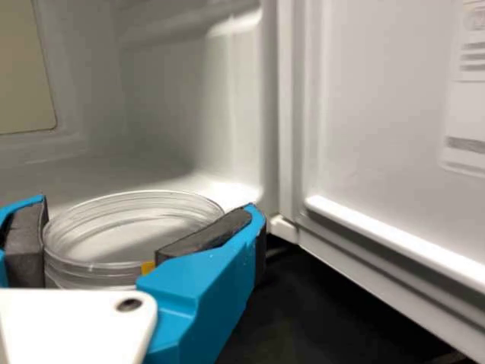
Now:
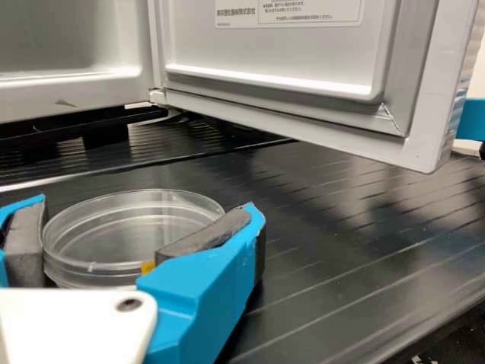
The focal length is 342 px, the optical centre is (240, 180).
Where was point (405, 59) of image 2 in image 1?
out of view
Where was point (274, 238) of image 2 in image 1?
out of view
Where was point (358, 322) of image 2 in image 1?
out of view
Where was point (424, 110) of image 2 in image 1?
out of view
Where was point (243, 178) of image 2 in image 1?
out of view
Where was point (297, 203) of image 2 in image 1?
out of view
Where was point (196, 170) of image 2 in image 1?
out of view
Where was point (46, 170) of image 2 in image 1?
out of view
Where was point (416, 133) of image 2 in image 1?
out of view
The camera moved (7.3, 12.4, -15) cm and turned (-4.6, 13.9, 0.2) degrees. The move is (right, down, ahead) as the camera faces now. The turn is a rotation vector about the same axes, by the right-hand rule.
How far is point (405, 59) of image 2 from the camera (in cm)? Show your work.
In image 1: out of view, so can't triangulate
Depth ≈ 20.3 cm
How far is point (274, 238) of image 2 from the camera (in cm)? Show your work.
In image 1: out of view, so can't triangulate
Depth ≈ 21.4 cm
